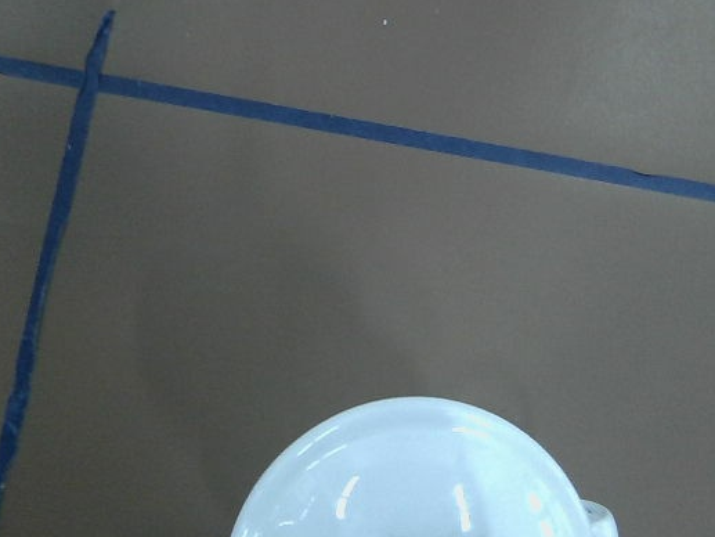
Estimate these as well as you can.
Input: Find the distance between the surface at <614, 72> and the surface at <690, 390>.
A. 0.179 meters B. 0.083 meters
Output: A.
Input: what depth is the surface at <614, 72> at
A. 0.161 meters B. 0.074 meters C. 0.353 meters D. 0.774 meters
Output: C.
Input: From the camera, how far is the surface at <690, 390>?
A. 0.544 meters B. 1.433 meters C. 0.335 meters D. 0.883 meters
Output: C.
